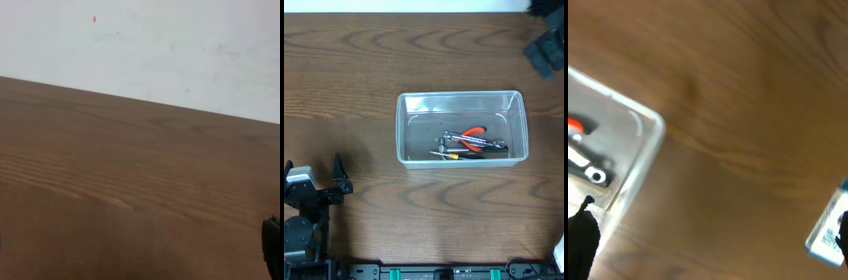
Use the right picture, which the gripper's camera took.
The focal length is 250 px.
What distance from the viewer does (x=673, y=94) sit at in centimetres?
37.0

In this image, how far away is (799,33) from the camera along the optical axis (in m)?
0.391

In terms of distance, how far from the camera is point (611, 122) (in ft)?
1.181

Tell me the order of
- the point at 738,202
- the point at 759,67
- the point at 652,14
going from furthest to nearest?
the point at 738,202 → the point at 759,67 → the point at 652,14

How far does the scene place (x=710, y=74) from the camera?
376 mm

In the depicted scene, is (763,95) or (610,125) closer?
(610,125)

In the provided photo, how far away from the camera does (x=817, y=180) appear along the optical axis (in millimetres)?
437

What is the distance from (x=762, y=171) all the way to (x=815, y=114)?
0.133 m

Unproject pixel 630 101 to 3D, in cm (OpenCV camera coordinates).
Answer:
(-10.9, -5.5, 36.1)

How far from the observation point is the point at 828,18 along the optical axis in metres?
0.396

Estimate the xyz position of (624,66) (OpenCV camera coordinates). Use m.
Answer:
(-0.115, -0.102, 0.353)

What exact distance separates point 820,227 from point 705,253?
0.687ft

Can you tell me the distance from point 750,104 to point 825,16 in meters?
0.188

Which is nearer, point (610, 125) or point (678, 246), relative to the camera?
point (610, 125)

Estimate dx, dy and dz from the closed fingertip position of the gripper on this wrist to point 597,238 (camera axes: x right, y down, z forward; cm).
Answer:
(-4.5, 0.3, 0.3)

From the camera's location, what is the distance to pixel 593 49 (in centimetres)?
34.2

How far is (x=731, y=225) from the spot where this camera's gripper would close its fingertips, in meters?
0.344

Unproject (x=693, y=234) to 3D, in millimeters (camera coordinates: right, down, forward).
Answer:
(-24, 153, 409)

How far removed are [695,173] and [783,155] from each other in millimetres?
149

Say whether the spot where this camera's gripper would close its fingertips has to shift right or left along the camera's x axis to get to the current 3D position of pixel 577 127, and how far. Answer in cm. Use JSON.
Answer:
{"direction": "left", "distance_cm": 17.7}

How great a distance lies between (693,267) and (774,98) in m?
0.308

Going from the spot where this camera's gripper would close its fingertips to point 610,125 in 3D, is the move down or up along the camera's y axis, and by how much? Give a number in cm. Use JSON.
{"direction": "up", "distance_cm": 5.6}

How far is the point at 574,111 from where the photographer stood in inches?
13.75

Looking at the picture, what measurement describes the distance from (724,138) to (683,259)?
0.211 metres

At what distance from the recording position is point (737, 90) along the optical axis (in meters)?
0.387

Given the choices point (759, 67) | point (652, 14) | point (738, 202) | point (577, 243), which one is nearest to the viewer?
point (577, 243)

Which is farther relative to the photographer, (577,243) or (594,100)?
(594,100)
